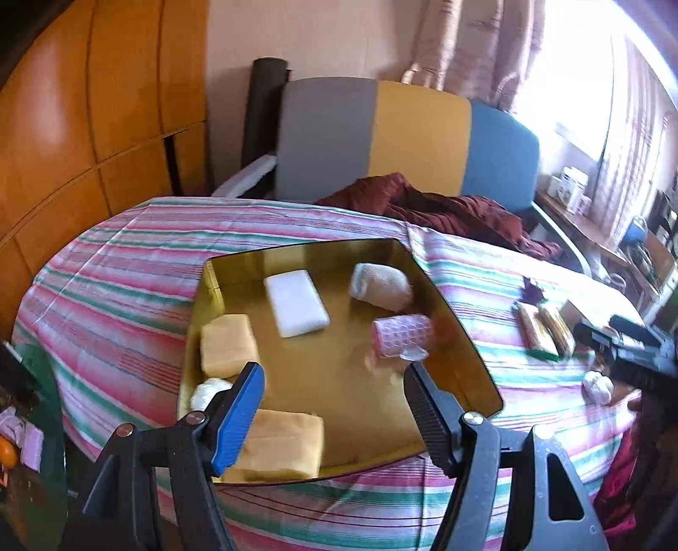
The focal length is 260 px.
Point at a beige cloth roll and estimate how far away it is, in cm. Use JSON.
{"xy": [381, 286], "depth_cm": 31.2}
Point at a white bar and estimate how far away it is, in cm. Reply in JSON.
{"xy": [296, 303], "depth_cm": 31.1}
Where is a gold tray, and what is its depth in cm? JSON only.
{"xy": [373, 407], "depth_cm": 24.1}
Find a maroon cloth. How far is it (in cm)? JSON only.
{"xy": [440, 208], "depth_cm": 60.4}
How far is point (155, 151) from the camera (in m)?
0.777
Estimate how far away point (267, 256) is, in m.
0.341
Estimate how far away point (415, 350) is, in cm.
25.9
